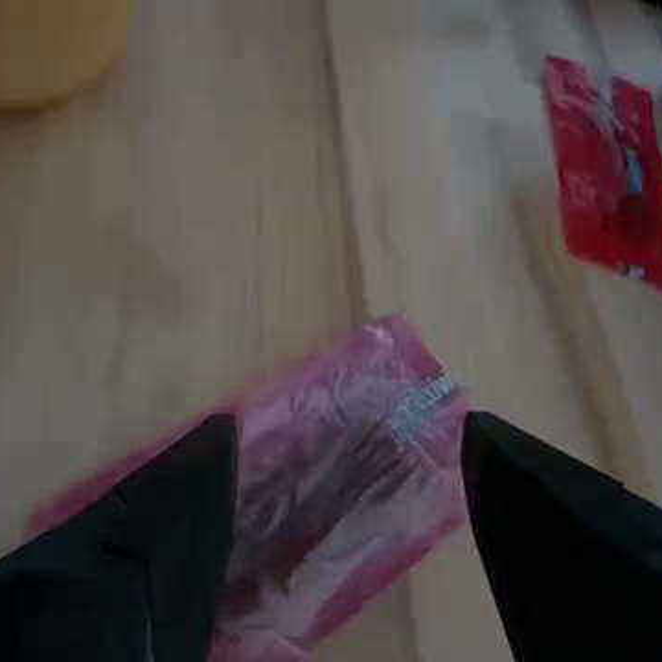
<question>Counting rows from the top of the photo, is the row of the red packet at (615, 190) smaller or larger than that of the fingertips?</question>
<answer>smaller</answer>
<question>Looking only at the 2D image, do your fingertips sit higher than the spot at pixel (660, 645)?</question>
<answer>yes</answer>
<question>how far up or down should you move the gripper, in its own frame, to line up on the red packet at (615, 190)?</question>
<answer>1.0 inches up</answer>
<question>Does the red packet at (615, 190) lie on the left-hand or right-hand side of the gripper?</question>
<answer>right</answer>
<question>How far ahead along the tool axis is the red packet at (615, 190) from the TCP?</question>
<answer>around 5.9 inches</answer>
